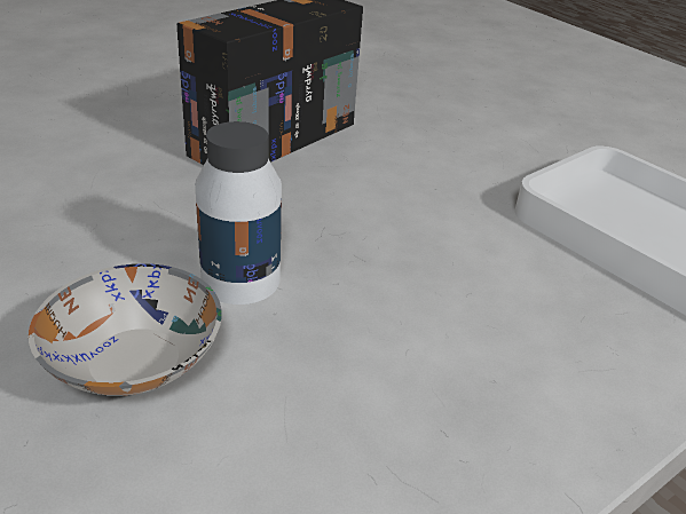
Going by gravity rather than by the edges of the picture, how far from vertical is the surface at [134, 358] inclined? 90°
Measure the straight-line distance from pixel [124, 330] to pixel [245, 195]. 9.0 cm
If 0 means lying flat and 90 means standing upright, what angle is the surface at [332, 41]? 90°
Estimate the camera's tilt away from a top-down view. 54°
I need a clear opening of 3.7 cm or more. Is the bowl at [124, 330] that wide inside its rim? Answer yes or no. yes
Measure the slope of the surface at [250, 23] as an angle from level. 0°
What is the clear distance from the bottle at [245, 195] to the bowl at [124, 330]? 1.8 cm
